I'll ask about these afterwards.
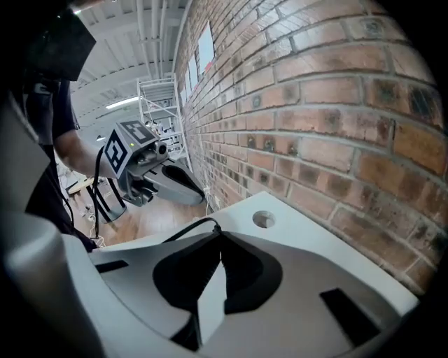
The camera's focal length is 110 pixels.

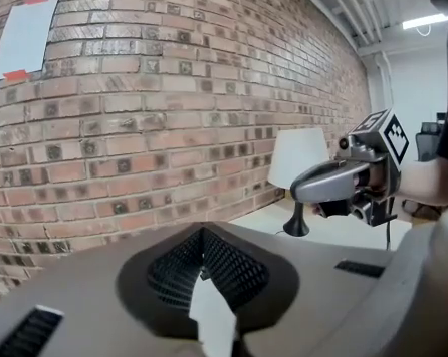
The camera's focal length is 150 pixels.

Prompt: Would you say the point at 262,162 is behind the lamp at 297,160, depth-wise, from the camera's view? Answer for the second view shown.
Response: yes

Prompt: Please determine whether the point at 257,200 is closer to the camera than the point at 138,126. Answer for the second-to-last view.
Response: no

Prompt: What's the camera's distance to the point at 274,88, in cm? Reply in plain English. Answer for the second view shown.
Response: The point at 274,88 appears at a camera distance of 62.5 cm.

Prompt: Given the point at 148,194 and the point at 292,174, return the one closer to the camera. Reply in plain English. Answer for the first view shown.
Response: Of the point at 148,194 and the point at 292,174, the camera is closer to the point at 148,194.

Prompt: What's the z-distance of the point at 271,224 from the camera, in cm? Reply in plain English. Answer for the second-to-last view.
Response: By my estimate, the point at 271,224 is 24.6 cm from the camera.

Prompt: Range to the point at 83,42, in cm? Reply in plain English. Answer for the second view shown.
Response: By my estimate, the point at 83,42 is 20.2 cm from the camera.

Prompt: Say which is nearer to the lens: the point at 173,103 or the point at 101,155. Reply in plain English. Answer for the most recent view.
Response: The nearer to the camera, of the point at 173,103 and the point at 101,155, is the point at 101,155.

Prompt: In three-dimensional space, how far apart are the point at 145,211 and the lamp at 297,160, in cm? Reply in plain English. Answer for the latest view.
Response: The distance from the point at 145,211 to the lamp at 297,160 is 48.7 cm.

